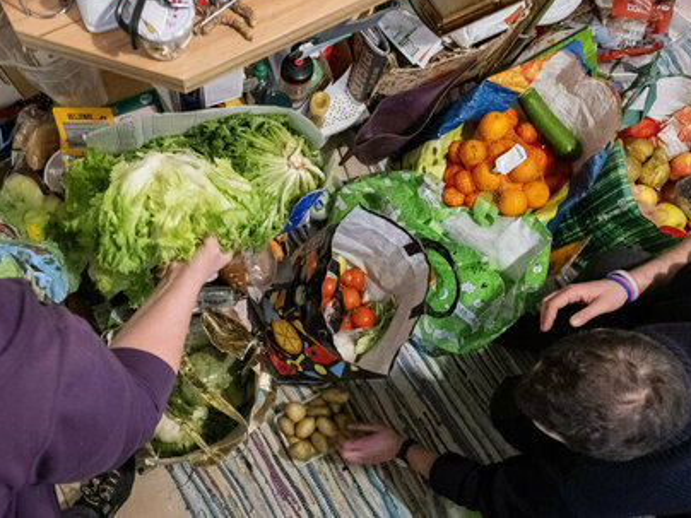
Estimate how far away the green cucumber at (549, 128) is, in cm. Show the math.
Edge pixels: (522, 93), (576, 159)
True size ≈ 30.4 cm
Size in pixels = √((576 − 522)² + (159 − 93)²) = 85 px
Focal length ≈ 680 px
Depth = focal length × true size ÷ size in pixels = 680 × 30.4 ÷ 85 = 243.2 cm
